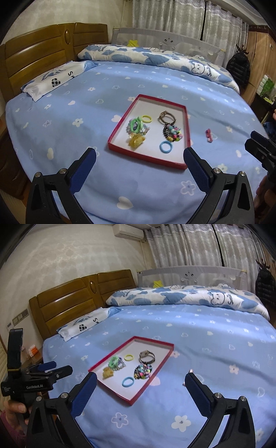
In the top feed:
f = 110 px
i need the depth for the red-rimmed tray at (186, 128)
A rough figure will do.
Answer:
I'd say 0.34 meters.
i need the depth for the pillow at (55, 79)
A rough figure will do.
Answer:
I'd say 0.54 meters.
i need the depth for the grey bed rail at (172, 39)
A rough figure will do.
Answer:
I'd say 1.24 meters.
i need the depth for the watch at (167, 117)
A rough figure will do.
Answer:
I'd say 0.40 meters.
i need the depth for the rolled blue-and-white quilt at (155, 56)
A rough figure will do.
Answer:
I'd say 0.96 meters.
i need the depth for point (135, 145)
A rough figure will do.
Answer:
I'd say 0.27 meters.
